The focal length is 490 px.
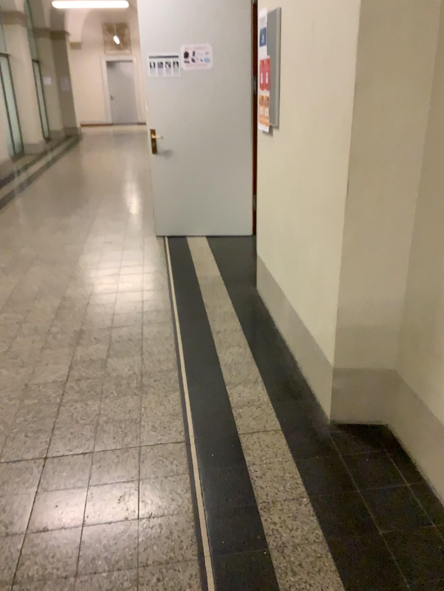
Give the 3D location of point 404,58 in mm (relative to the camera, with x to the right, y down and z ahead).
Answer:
(638, -805, 1718)

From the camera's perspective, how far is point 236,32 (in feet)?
14.7

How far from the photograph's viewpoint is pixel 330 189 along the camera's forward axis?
6.76 ft

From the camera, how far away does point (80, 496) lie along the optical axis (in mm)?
1928

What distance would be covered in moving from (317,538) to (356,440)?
1.87 ft

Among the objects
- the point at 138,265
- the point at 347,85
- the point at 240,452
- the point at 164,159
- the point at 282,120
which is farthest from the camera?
the point at 164,159

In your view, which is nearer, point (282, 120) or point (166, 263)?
point (282, 120)

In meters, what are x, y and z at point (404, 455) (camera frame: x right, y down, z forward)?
(0.78, 0.70, 2.09)

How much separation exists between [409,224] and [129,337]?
6.16 feet

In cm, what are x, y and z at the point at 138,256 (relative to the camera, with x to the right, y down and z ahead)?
(-76, -30, 459)

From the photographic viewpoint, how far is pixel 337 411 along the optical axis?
90.7 inches

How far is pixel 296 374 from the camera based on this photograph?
2.72 metres

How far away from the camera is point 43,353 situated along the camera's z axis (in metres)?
2.99

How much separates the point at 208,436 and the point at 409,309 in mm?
1039

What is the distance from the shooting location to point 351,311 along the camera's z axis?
6.95 ft

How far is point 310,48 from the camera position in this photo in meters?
2.20

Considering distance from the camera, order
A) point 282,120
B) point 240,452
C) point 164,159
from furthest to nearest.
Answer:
point 164,159
point 282,120
point 240,452

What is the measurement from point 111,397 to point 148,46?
11.4 feet

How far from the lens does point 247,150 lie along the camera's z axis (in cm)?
478

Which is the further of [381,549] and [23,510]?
[23,510]

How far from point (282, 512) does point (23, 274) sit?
10.6 feet

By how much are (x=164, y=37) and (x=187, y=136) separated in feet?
2.93
